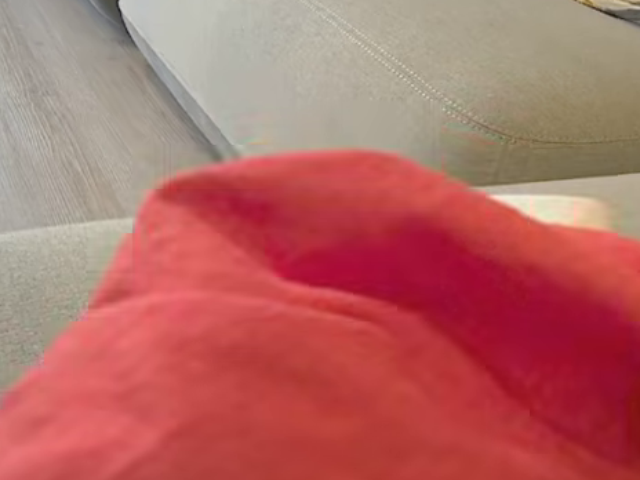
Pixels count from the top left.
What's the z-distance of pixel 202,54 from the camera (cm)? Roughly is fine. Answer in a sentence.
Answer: Pixel 202,54 appears at a camera distance of 100 cm.
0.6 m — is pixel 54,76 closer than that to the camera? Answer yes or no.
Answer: no
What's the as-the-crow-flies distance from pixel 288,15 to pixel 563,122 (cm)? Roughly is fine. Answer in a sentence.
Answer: Between pixel 288,15 and pixel 563,122, the distance is 34 cm.
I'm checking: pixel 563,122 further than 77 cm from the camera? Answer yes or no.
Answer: no
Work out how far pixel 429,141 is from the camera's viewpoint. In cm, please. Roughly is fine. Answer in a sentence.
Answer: In this image, the depth of pixel 429,141 is roughly 57 cm.
